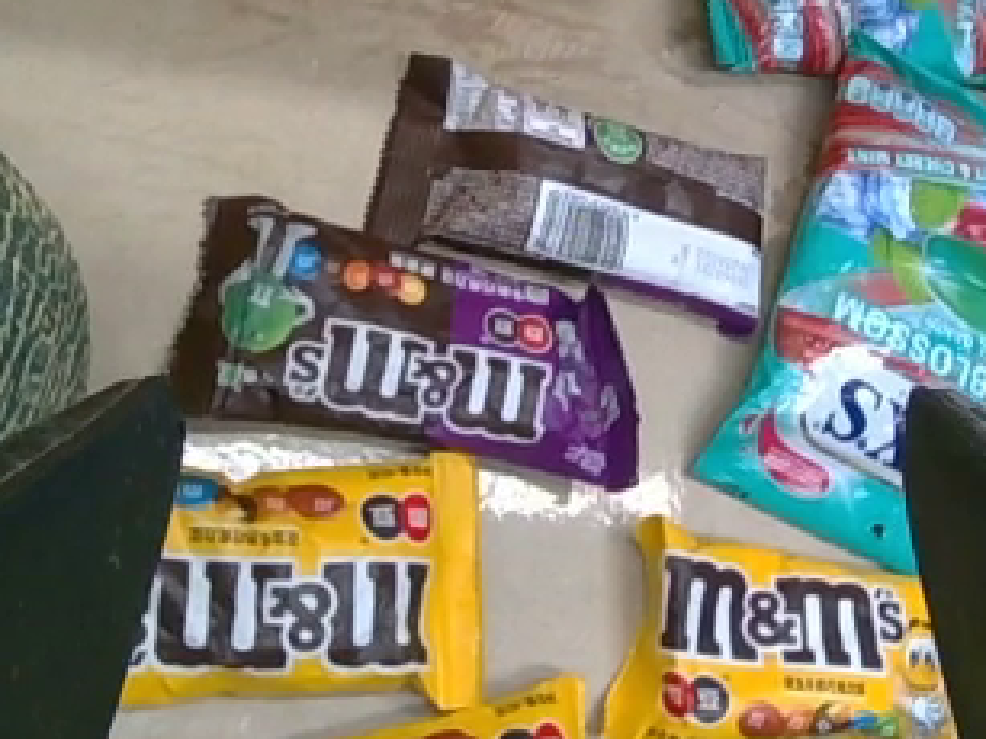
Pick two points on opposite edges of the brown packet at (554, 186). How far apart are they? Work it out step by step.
True size: about 12.3 cm
Opposite edges: (385, 140), (760, 244)
Apparent size = sqrt((760 - 385)^2 + (244 - 140)^2) = 389 px
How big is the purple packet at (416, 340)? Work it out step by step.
True size: about 12.0 cm
Opposite edges: (194, 302), (628, 377)
Apparent size = sqrt((628 - 194)^2 + (377 - 302)^2) = 440 px
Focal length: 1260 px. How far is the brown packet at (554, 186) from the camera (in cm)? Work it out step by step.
Distance = focal length * true size / apparent size = 1260 * 12.3 / 389 = 39.8 cm
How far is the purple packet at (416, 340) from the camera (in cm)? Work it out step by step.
Distance = focal length * true size / apparent size = 1260 * 12.0 / 440 = 34.4 cm
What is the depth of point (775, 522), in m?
0.391
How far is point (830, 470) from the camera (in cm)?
38.9
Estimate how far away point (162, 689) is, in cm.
28.4
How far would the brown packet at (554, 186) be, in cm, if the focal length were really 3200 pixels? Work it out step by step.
Distance = focal length * true size / apparent size = 3200 * 12.3 / 389 = 101.2 cm
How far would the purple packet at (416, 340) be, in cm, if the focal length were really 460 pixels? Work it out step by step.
Distance = focal length * true size / apparent size = 460 * 12.0 / 440 = 12.5 cm
